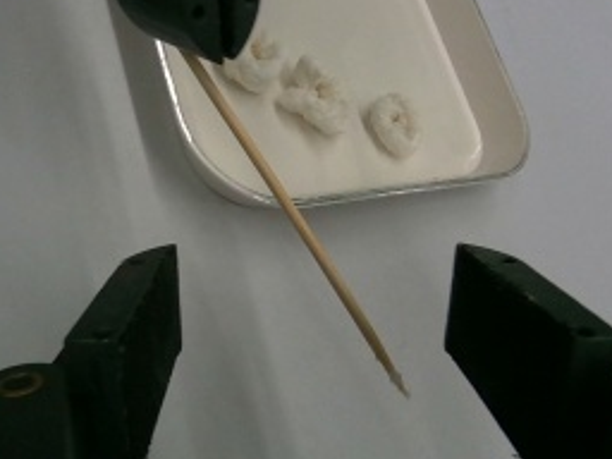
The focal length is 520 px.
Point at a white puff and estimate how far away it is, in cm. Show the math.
Location: (314, 99)
Opposite edges: (289, 78), (348, 116)
Span in pixels = √((348 - 289)² + (116 - 78)²) = 70 px
Real span ≈ 2.4 cm
Depth = focal length · real span / span in pixels = 520 · 2.4 / 70 = 17.8 cm
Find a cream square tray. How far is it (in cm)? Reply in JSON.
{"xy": [381, 17], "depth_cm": 22.0}
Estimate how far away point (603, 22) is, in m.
0.32
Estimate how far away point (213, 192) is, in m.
0.16
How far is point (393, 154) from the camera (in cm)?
19.3
